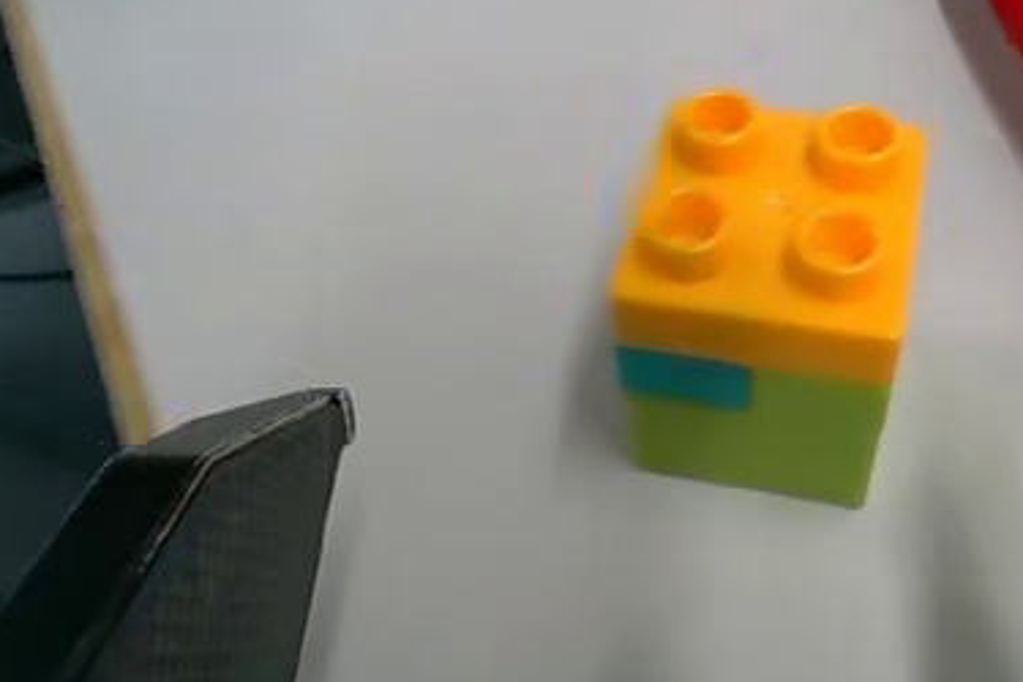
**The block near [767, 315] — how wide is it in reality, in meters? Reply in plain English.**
The width of the block near [767, 315] is 0.029 meters.

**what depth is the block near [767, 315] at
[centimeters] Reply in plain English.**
Looking through the camera, the block near [767, 315] is about 11.0 centimeters away.

